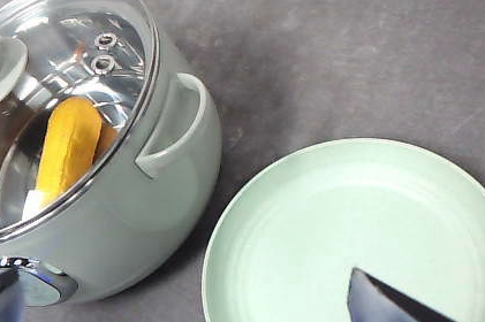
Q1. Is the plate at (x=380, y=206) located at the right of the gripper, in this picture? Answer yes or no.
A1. Yes.

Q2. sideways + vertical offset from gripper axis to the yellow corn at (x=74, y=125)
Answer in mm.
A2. Move the gripper 93 mm to the left and 41 mm down.

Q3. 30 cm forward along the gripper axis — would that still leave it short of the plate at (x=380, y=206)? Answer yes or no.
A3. No.

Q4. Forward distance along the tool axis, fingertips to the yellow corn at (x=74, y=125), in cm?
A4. Around 30.4 cm to go.

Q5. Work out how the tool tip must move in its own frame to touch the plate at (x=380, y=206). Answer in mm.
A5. Using the gripper's own axes, the move from the fingertips to the plate at (x=380, y=206) is 140 mm to the right, 80 mm down and 226 mm forward.

